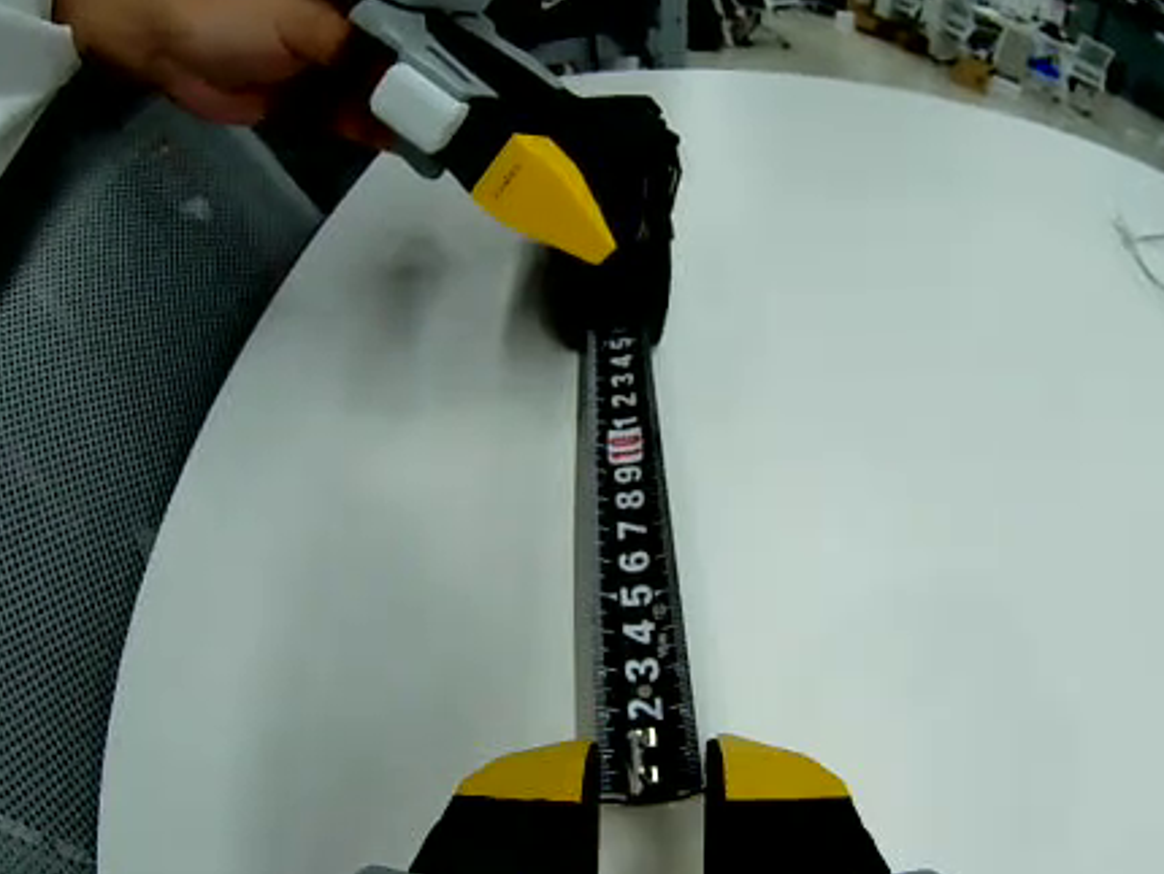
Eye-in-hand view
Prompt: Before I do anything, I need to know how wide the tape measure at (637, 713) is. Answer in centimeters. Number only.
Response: 2.6

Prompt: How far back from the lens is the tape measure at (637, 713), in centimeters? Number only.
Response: 12.3

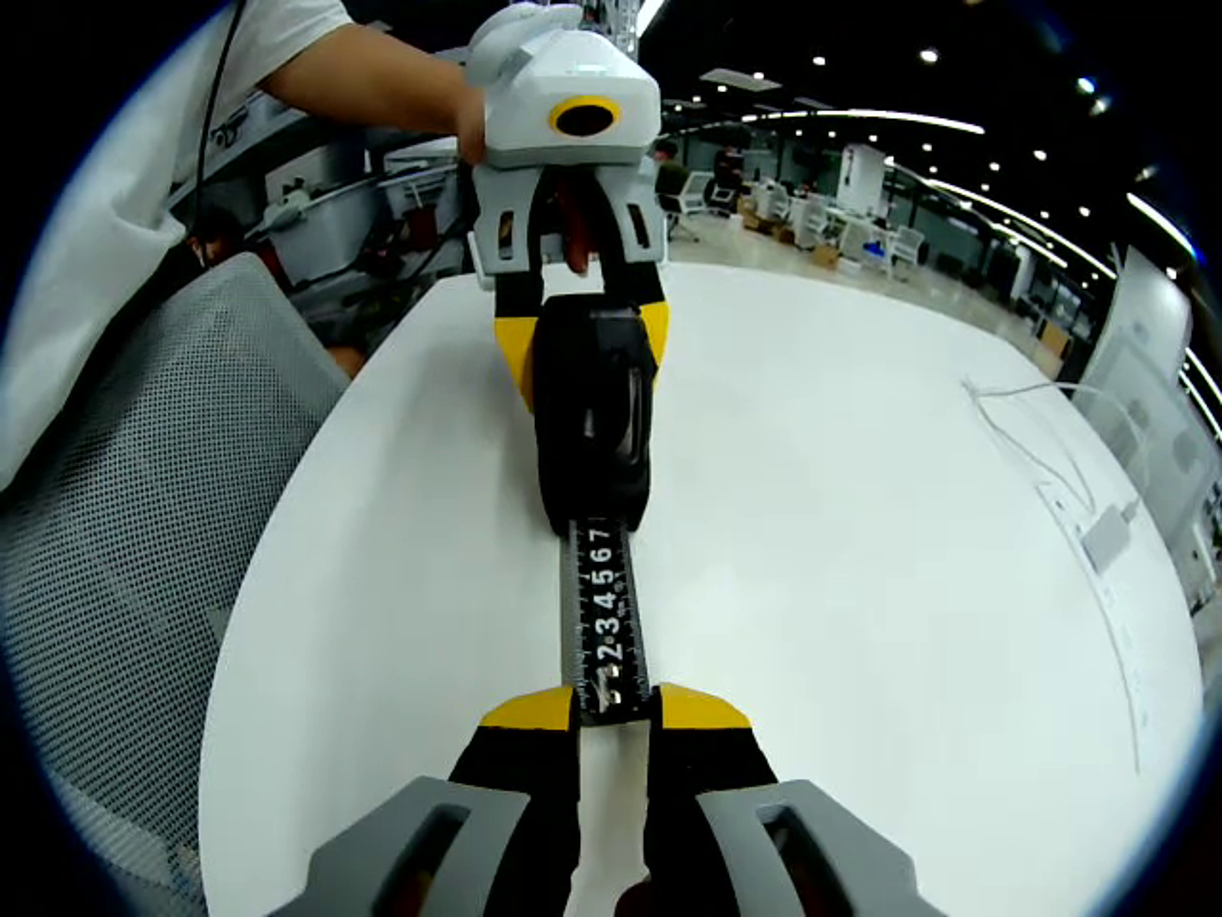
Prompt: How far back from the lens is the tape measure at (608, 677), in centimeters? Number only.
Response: 11.7

